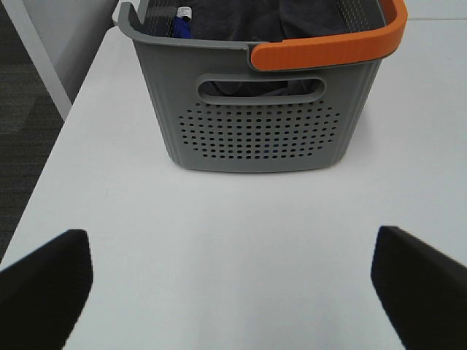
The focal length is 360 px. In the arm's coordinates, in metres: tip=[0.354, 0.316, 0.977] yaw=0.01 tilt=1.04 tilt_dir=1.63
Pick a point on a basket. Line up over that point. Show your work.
Basket: pixel (259, 131)
Going straight down, the gripper lands: below the picture
Error right in the picture ~ 0.021 m
Error up in the picture ~ 0.212 m
Picture right, in the arm's axes = (cos(yaw), sin(yaw)) = (cos(0.01), sin(0.01)) = (1.000, 0.010)
Picture up, in the arm's axes = (-sin(yaw), cos(yaw)) = (-0.010, 1.000)
Move = error right * picture right + error up * picture up = 0.021 * (1.000, 0.010) + 0.212 * (-0.010, 1.000) = (0.019, 0.212) m
Target = tip + move = (0.354, 0.316) + (0.019, 0.212) = (0.373, 0.528) m
Length of the move = sqrt(0.019**2 + 0.212**2) = 0.213 m
Lined up before the move (within 0.02 m)? 0.213 >= 0.02, so no
